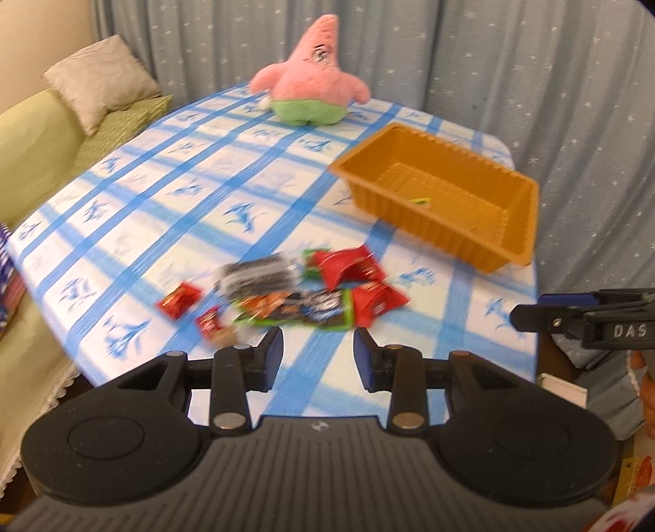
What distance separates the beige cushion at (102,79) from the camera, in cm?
86.3
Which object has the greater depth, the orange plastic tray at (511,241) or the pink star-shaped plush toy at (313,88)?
pink star-shaped plush toy
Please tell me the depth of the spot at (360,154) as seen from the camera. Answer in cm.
41.2
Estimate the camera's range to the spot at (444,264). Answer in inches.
14.1
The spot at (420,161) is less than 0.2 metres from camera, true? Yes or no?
no
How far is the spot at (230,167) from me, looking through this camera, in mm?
486
